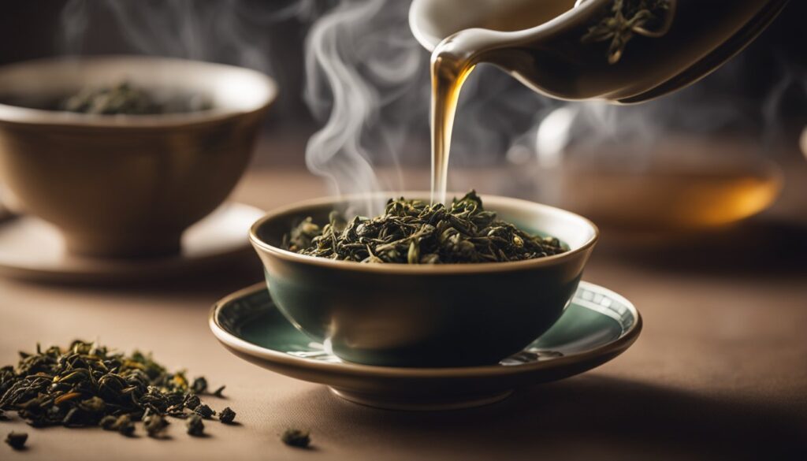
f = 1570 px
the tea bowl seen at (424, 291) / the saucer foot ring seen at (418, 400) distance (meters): 0.04
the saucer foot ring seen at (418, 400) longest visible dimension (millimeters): 49
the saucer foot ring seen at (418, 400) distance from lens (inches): 17
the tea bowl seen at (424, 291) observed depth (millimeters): 402
